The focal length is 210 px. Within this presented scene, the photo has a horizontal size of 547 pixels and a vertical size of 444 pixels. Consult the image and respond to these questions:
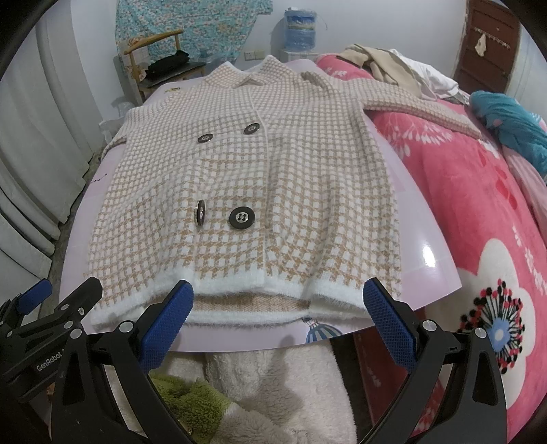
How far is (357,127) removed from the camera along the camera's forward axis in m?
0.271

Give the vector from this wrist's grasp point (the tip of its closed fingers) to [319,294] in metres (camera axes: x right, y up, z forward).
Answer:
(0.029, -0.016, 0.021)

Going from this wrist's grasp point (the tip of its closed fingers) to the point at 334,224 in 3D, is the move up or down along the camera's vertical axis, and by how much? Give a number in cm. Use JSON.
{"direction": "up", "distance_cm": 3.6}

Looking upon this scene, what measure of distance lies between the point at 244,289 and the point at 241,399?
4.09 inches

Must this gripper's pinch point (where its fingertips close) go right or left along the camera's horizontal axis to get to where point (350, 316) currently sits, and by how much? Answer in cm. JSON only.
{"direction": "right", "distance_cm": 5.7}

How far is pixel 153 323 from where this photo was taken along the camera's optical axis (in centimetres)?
6.1

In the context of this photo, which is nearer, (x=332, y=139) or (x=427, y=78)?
(x=332, y=139)

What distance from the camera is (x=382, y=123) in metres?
0.319

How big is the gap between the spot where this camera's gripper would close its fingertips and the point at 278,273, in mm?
39

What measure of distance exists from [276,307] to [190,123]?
329mm

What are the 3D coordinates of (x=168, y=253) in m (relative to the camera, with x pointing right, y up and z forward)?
(-0.102, -0.027, 0.173)

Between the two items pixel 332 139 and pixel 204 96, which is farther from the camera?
pixel 204 96

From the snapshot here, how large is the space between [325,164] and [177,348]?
0.259 m

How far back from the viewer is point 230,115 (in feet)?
1.021

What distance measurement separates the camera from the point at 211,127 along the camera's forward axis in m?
0.306

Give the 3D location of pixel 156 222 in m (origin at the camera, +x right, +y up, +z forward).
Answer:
(-0.134, 0.002, 0.201)

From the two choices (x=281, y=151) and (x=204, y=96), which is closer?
(x=281, y=151)

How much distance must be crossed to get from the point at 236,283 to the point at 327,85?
403 mm

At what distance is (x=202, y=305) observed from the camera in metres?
0.162

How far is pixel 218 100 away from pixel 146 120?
0.549ft

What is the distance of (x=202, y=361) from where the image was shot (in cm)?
15.7

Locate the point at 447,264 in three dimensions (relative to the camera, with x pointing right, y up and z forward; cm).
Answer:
(17.9, -4.3, 17.0)

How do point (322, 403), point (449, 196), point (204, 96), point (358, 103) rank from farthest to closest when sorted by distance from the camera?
point (204, 96)
point (358, 103)
point (449, 196)
point (322, 403)

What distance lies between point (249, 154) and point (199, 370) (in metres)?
0.251

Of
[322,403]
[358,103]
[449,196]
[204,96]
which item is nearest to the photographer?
[322,403]

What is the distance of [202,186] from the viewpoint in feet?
0.699

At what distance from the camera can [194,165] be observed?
0.229m
